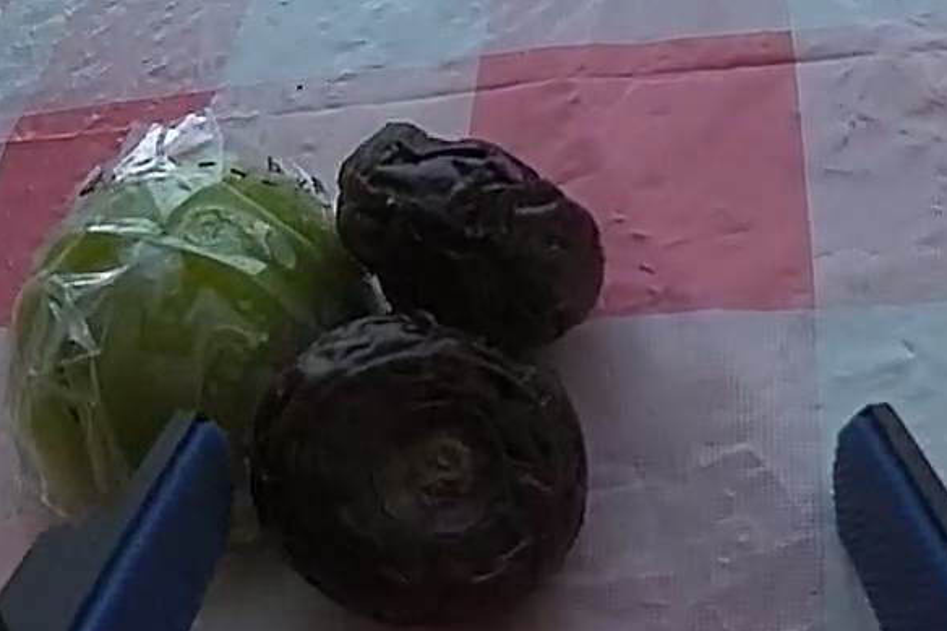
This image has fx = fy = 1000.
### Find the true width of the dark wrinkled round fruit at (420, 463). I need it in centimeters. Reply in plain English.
Measured across, the dark wrinkled round fruit at (420, 463) comes to 4.1 centimeters.

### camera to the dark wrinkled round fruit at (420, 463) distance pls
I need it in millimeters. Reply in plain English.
From the viewpoint of this photo, the dark wrinkled round fruit at (420, 463) is 113 millimeters away.

